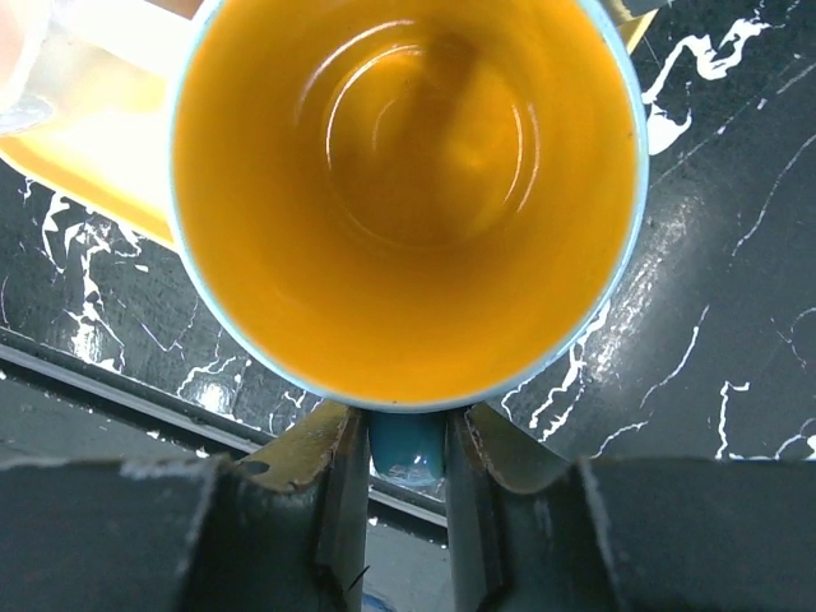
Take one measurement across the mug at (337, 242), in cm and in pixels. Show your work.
Real span ≈ 8.6 cm
Edges: (176, 242), (633, 242)
Span in the image = 633 - 176 = 457 px
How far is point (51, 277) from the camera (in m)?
0.238
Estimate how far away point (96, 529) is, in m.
0.031
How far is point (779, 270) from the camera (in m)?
0.198
